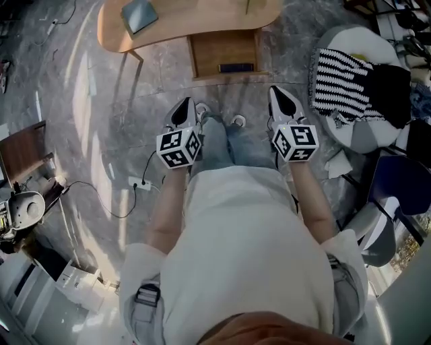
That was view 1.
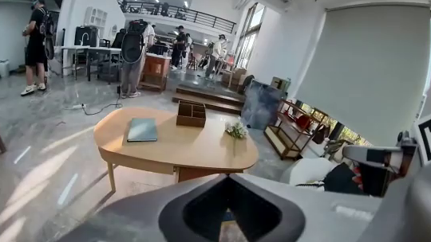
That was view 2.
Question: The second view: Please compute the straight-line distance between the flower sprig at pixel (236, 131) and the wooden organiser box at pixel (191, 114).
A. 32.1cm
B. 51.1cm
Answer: A

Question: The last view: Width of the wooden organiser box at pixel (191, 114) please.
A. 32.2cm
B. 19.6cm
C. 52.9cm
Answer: B

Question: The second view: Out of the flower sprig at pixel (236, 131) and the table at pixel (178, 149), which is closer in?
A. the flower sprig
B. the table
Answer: B

